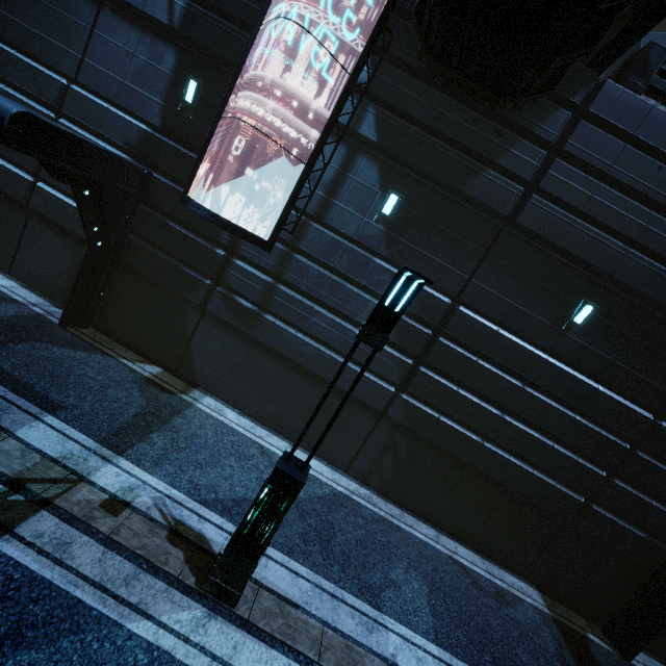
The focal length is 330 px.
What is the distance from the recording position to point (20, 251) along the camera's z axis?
398 inches

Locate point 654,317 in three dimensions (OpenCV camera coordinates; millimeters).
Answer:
(8104, -381, 8406)

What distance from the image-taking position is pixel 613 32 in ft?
22.4

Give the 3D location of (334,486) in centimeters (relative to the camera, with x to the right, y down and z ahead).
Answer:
(4, 425, 922)

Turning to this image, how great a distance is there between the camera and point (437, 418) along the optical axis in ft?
30.3

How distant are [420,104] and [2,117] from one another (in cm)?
829

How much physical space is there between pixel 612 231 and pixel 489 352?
4039mm

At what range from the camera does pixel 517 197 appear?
8148 millimetres

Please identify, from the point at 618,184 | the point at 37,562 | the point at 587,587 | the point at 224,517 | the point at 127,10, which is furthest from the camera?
the point at 587,587

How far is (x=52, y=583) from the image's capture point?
4.31 meters

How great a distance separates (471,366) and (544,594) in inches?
286

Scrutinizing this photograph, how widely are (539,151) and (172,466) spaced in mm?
10977

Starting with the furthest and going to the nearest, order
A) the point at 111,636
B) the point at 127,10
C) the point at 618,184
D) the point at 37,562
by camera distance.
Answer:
the point at 127,10, the point at 618,184, the point at 37,562, the point at 111,636

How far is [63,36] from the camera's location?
29.5 ft

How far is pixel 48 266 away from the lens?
1009cm

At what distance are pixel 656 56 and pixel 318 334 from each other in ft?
33.9

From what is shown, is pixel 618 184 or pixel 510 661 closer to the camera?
pixel 510 661

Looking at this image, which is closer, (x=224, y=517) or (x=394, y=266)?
(x=224, y=517)

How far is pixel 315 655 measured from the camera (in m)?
5.13

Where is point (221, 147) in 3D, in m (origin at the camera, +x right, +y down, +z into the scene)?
(-3.02, -5.01, 8.98)

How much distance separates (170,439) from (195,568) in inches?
120

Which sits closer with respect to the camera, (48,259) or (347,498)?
(347,498)

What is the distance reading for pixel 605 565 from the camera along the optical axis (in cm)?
955
